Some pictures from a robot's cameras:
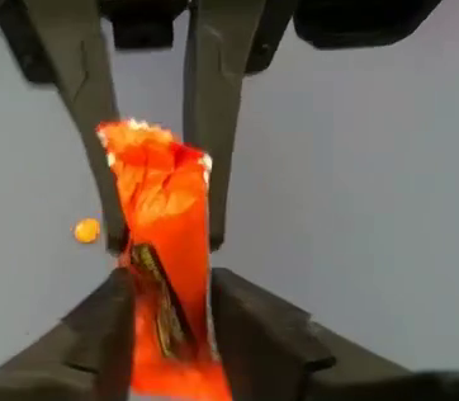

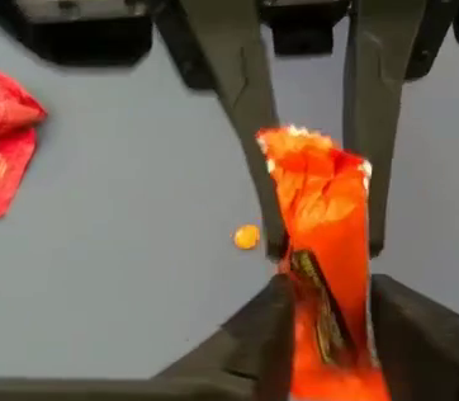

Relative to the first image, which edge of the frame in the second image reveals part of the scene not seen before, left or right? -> Left.
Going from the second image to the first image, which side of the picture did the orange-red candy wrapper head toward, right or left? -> Left.
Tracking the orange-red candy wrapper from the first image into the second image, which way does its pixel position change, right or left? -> Right.
